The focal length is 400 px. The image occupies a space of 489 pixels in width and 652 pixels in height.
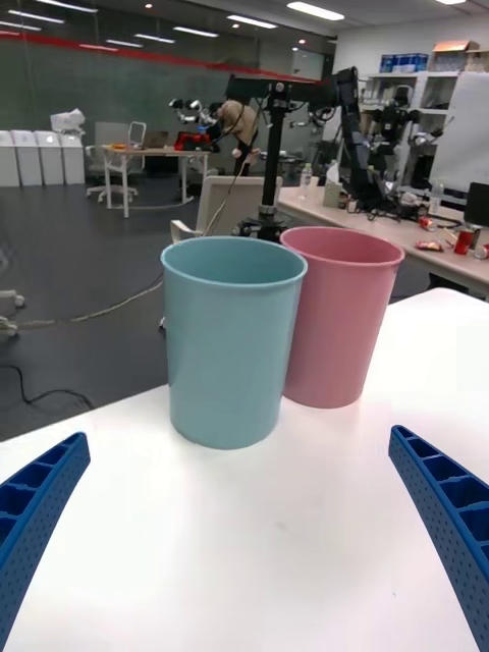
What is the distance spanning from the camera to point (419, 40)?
6556 millimetres

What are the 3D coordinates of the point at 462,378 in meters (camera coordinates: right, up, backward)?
(0.369, -0.084, -0.667)

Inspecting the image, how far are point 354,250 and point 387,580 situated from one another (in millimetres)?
427

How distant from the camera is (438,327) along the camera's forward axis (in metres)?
0.836

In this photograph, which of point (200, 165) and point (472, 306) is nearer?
point (472, 306)

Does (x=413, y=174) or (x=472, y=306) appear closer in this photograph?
(x=472, y=306)

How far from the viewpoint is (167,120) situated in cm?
677.7

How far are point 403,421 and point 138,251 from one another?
3417mm

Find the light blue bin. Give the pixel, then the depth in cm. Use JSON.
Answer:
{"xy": [230, 346], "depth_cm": 41.6}

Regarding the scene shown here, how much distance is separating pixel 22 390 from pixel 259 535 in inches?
70.34

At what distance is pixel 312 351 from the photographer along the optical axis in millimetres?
535

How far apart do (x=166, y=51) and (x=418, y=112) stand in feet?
14.115

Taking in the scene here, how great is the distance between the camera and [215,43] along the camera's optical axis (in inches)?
266.80

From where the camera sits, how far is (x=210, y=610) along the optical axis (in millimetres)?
325

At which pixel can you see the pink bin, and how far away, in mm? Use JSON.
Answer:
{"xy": [340, 317], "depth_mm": 500}

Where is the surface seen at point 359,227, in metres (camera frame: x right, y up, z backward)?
(0.577, 0.496, -1.962)

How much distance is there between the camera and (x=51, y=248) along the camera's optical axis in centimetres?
361.0

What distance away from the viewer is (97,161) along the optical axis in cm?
506.5

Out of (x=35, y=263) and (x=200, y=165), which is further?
(x=200, y=165)
